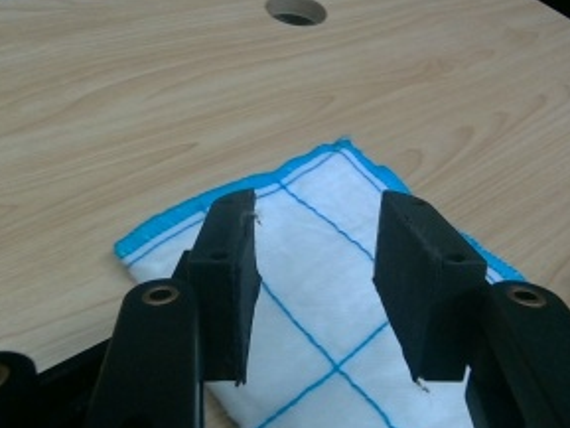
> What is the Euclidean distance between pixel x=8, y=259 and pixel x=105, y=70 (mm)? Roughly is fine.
138
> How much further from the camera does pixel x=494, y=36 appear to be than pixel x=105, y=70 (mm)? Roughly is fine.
97
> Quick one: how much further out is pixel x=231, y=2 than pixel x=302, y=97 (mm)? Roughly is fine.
60
